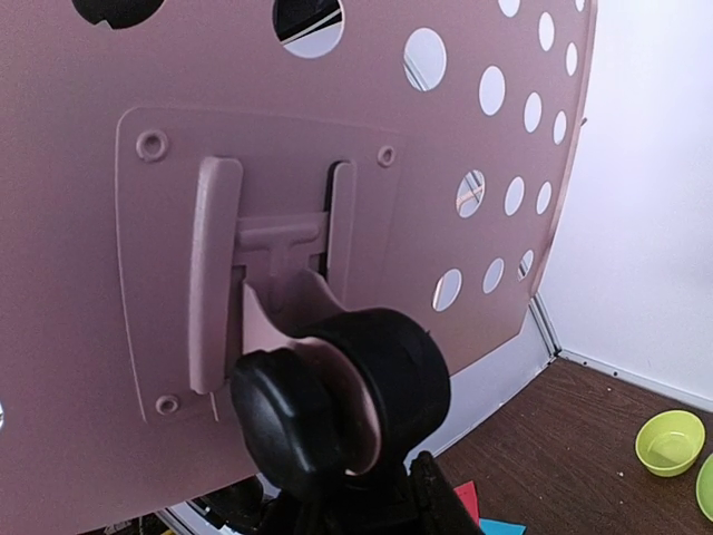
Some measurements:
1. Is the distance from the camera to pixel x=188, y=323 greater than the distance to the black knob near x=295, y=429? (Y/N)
Y
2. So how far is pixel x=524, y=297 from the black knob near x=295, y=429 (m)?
~0.206 m
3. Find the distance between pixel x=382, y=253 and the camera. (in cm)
12.7 cm.
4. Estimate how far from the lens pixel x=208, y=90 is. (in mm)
Somewhere near 73 mm.
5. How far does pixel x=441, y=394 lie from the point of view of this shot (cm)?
Close to 7.2 cm.
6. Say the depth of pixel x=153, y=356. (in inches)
That's 3.4 in.
